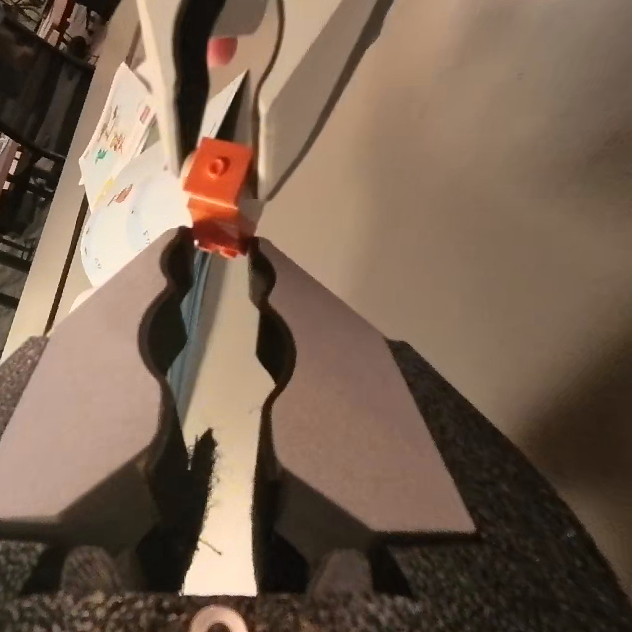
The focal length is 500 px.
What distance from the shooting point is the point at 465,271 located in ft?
0.524

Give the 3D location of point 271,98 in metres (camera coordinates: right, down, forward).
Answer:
(-0.011, -0.051, 0.114)

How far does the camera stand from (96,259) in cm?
36.2

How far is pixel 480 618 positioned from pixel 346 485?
0.020m

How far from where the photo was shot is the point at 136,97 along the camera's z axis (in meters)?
0.447

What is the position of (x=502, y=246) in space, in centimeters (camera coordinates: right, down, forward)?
(5.0, -2.1, 15.5)

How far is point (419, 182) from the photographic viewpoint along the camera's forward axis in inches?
7.18

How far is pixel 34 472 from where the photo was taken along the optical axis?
0.064m

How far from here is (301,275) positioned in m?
0.116

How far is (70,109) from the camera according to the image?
6.351ft

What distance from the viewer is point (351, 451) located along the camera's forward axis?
0.253ft

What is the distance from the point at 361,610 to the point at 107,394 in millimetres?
48
